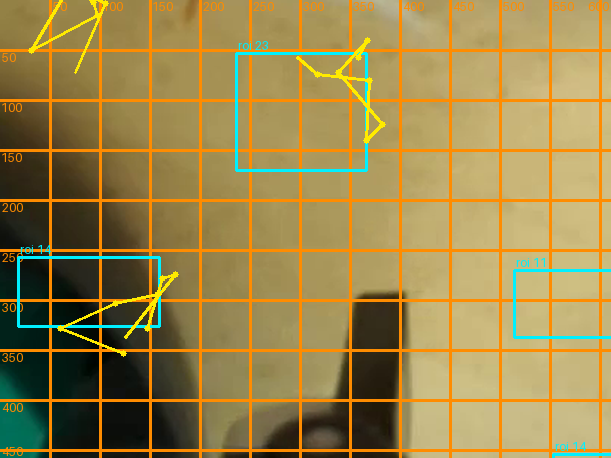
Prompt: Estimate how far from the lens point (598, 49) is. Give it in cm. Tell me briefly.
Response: 21.7 cm from the camera.

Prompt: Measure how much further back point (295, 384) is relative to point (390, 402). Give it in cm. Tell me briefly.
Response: It's 13.2 cm deeper.

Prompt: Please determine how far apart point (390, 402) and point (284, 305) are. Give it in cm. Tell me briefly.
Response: 12.4 cm

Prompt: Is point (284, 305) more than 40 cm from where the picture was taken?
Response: no

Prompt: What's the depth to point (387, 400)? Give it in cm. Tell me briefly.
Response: 12.9 cm.

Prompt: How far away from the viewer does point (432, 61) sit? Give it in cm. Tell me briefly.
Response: Depth: 22.3 cm.

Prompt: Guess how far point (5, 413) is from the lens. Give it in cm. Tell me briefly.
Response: Depth: 22.2 cm.

